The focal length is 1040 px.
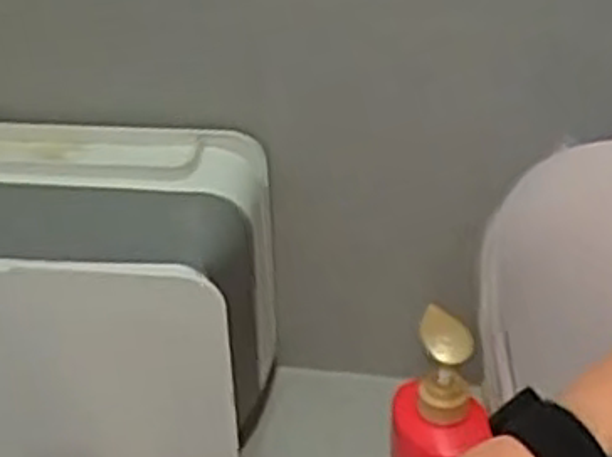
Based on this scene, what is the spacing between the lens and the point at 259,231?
34.32 inches

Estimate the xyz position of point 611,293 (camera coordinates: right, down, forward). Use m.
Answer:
(0.140, 0.030, 0.490)

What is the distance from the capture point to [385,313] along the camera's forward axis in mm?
1028

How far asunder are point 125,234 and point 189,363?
5.25 inches

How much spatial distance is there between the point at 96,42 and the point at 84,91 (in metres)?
0.068

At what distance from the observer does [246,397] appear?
92.1cm

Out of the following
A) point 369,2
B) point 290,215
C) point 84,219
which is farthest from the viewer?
point 290,215

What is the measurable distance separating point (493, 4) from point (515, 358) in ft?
1.113

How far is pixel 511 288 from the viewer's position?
49.1cm

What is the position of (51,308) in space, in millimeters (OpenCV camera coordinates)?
(-185, 58, 745)

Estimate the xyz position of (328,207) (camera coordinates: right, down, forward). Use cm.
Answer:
(2.0, -1.9, 95.0)

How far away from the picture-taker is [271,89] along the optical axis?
32.55 inches

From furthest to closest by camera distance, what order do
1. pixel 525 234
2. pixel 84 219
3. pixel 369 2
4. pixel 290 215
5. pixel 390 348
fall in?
pixel 390 348
pixel 290 215
pixel 84 219
pixel 369 2
pixel 525 234

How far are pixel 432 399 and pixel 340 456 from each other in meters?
0.248

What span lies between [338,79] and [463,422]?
28.2 centimetres

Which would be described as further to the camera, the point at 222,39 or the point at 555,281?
the point at 222,39

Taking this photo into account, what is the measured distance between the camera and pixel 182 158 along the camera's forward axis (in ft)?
2.826

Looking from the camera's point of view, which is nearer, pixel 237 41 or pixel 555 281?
pixel 555 281

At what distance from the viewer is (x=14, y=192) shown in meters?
0.872

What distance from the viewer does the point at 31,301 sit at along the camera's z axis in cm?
74.4

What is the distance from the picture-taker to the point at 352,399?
3.312 feet

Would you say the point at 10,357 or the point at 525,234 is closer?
the point at 525,234

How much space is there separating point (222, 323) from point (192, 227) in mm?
116
